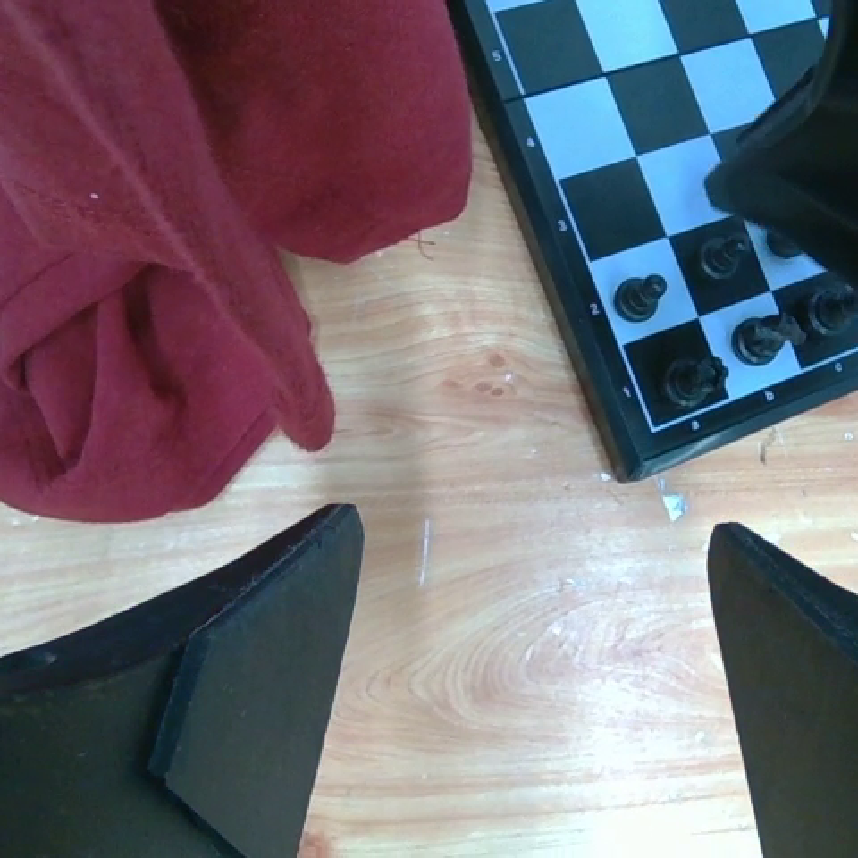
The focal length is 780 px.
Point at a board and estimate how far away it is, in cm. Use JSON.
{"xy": [624, 84], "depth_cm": 28.3}
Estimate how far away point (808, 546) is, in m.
0.30
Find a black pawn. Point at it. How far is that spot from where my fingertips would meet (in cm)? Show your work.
Where the fingertips would meet: at (531, 533), depth ≈ 14.9 cm
Black pawn: at (698, 376), depth ≈ 26.8 cm
Forward = object depth - fingertip depth = 26.8 - 14.9 = 11.9 cm
Right of the fingertips ≈ 5.7 cm
Down from the fingertips ≈ -4.0 cm
Distance = sqrt(forward^2 + right^2 + down^2) = sqrt(11.9^2 + 5.7^2 + (-4.0)^2) = 13.8 cm
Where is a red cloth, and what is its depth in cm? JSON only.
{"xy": [151, 365], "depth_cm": 22.4}
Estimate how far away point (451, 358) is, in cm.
27.8
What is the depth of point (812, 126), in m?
0.18
